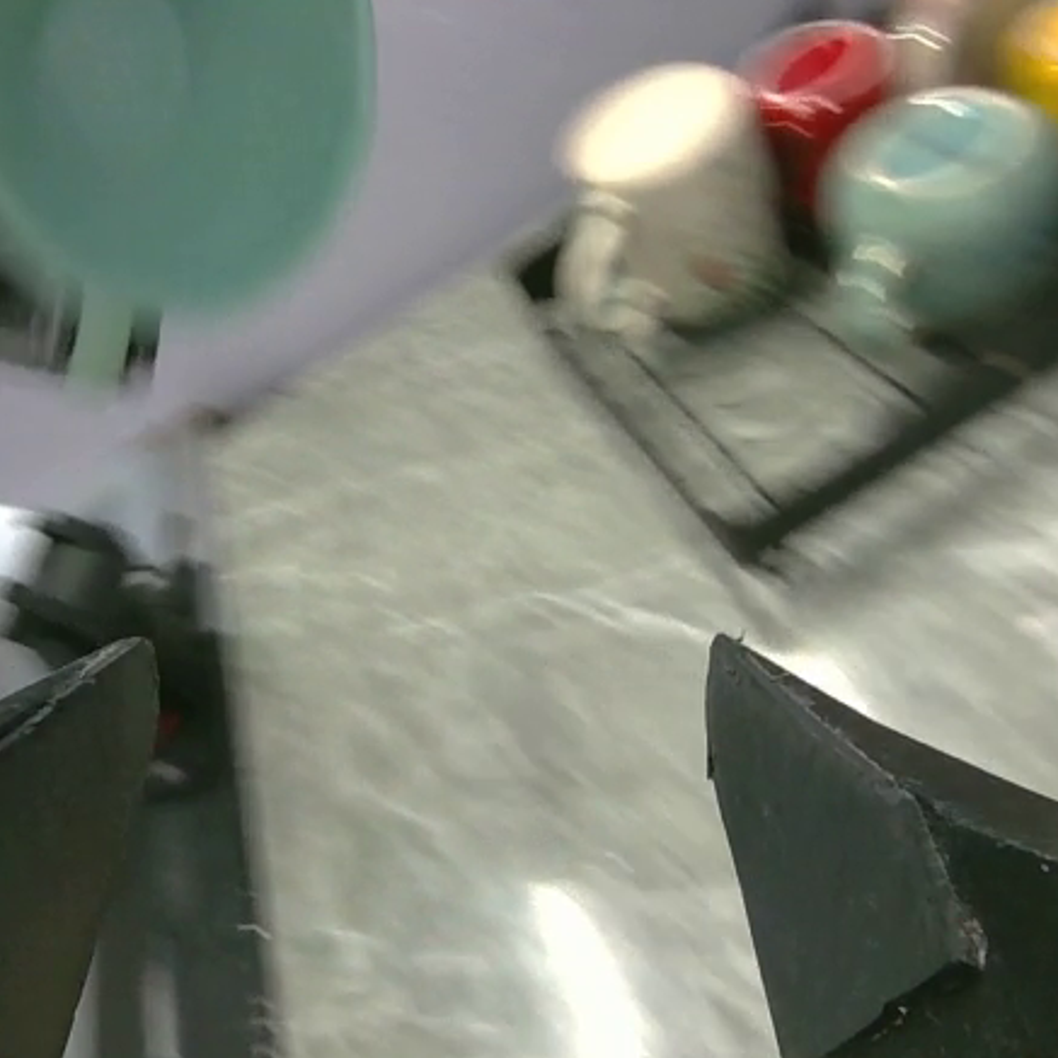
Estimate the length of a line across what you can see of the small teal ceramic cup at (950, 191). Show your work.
Actual span ≈ 11.6 cm
Opposite edges: (943, 88), (961, 322)
Span in pixels = √((961 − 943)² + (322 − 88)²) = 235 px
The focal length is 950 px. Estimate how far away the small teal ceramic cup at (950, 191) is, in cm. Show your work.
Distance = focal length × actual span ÷ span in pixels = 950 × 11.6 ÷ 235 = 46.9 cm
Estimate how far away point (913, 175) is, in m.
0.45
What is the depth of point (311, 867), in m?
0.53
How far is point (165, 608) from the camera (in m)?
0.68
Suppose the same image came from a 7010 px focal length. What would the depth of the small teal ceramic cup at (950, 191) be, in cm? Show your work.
Distance = focal length × actual span ÷ span in pixels = 7010 × 11.6 ÷ 235 = 346.0 cm
